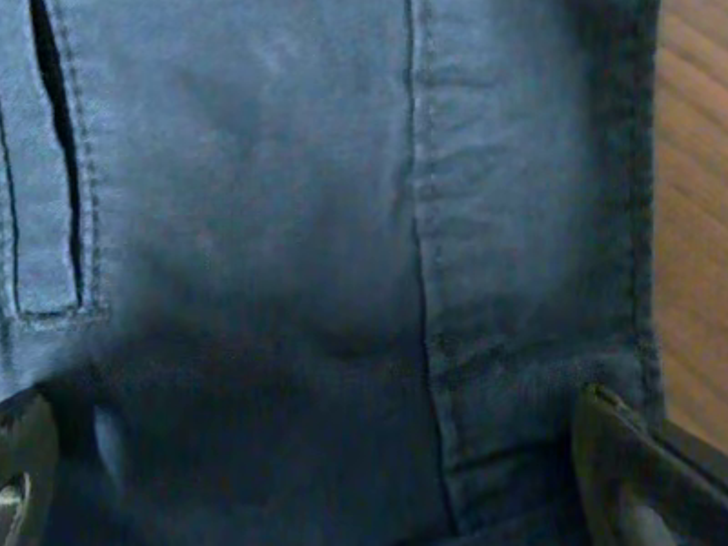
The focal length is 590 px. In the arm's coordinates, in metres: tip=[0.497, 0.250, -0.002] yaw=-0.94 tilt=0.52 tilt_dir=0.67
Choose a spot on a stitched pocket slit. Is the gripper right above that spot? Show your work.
Stitched pocket slit: pixel (42, 95)
Spot straight below the gripper: (307, 429)
Error right in the picture ≈ -0.045 m
Error up in the picture ≈ 0.057 m
Picture right, in the arm's axes = (cos(yaw), sin(yaw)) = (cos(-0.94), sin(-0.94)) = (0.590, -0.808)
Picture up, in the arm's axes = (-sin(yaw), cos(yaw)) = (0.808, 0.590)
Move = error right × picture right + error up × picture up = -0.045 × (0.590, -0.808) + 0.057 × (0.808, 0.590) = (0.020, 0.070) m
Goal = tip + move = (0.497, 0.250) + (0.020, 0.070) = (0.517, 0.320) m
Distance to move = √(0.020² + 0.070²) = 0.073 m
Lined up (within 0.02 m)? 0.073 ≥ 0.02, so no
